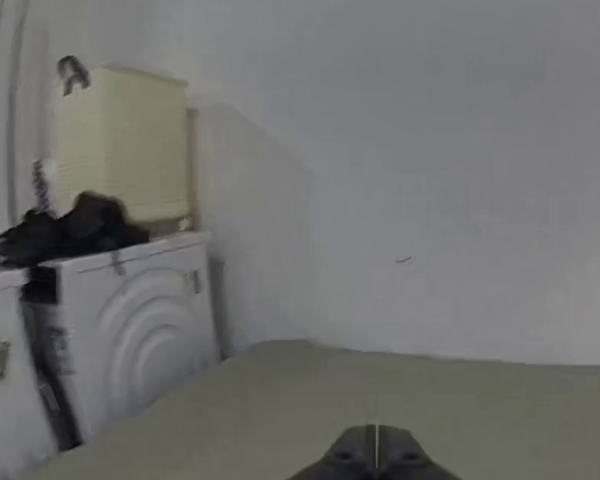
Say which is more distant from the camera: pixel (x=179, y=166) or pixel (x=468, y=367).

Pixel (x=179, y=166)

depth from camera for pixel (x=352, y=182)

Approximately 1.25 metres

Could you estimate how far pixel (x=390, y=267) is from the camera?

Approximately 1.22 metres

